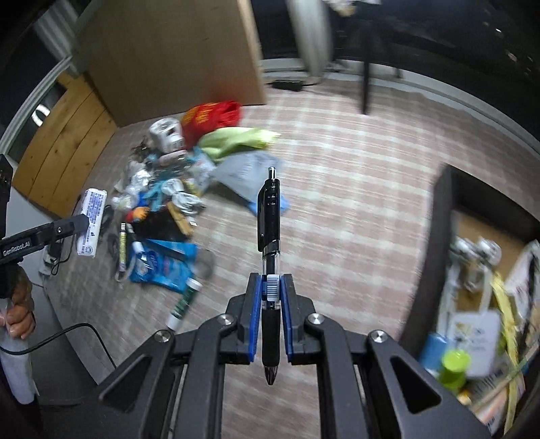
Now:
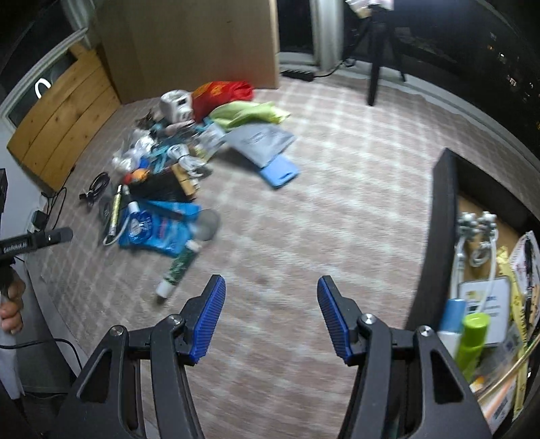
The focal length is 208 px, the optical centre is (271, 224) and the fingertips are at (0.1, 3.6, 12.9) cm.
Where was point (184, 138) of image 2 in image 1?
[177, 170]
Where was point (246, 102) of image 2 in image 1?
[232, 127]
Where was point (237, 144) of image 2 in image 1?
[225, 179]
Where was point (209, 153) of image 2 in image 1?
[201, 188]
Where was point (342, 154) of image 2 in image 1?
[334, 178]
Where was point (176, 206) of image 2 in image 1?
[175, 246]
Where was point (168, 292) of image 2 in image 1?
[176, 325]
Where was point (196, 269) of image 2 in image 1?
[199, 304]
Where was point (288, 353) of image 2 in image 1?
[283, 377]
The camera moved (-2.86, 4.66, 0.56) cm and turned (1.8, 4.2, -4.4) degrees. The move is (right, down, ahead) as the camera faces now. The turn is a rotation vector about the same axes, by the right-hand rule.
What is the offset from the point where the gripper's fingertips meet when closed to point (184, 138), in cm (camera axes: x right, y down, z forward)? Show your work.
Same point in image 1: (177, 170)
Lens distortion: too large to triangulate
Depth by eye ≈ 28.1 cm
Right of the camera ≈ -13.3 cm
Down from the camera ≈ -13.3 cm
From the fingertips = (right, down, depth) − fingertips = (-13.3, -13.3, 28.1) − (0.1, 3.6, 12.9) = (-13.4, -16.9, 15.2) cm
Between the fingers? no
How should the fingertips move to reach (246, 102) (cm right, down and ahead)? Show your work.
Same point in image 1: (232, 127)
Lens distortion: too large to triangulate
Depth by eye ≈ 27.3 cm
Right of the camera ≈ -3.7 cm
Down from the camera ≈ -18.5 cm
From the fingertips = (right, down, depth) − fingertips = (-3.7, -18.5, 27.3) − (0.1, 3.6, 12.9) = (-3.8, -22.1, 14.4) cm
Between the fingers? no
